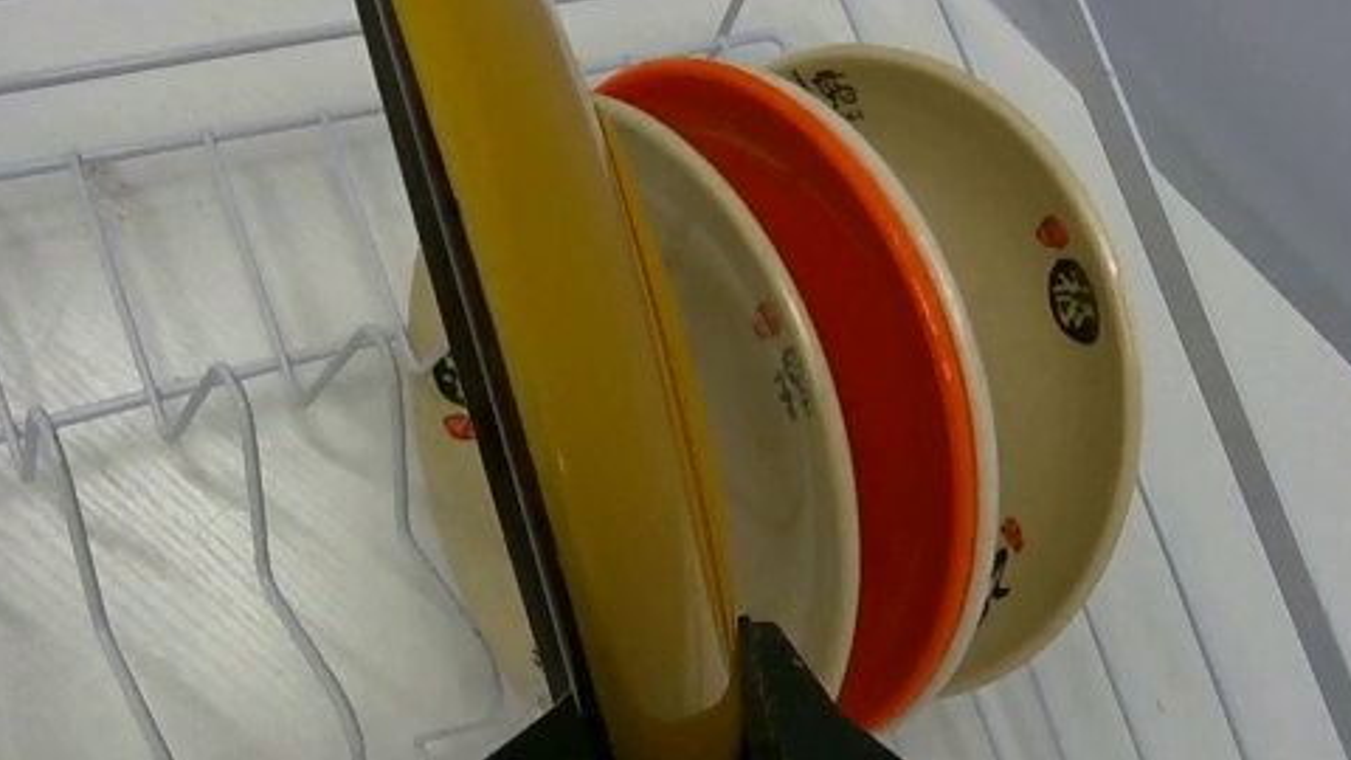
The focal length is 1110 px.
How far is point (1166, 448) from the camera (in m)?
0.384
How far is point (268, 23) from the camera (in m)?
0.306
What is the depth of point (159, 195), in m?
0.288
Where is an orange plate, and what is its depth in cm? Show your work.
Position in the image: (859, 254)
Opposite edges: (727, 66), (951, 637)
Span in pixels = sqrt((951 - 727)^2 + (637 - 66)^2) = 613 px
True span ≈ 11.2 cm
Depth = focal length * true span / span in pixels = 1110 * 11.2 / 613 = 20.3 cm
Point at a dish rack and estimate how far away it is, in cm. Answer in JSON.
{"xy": [128, 561], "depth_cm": 27.1}
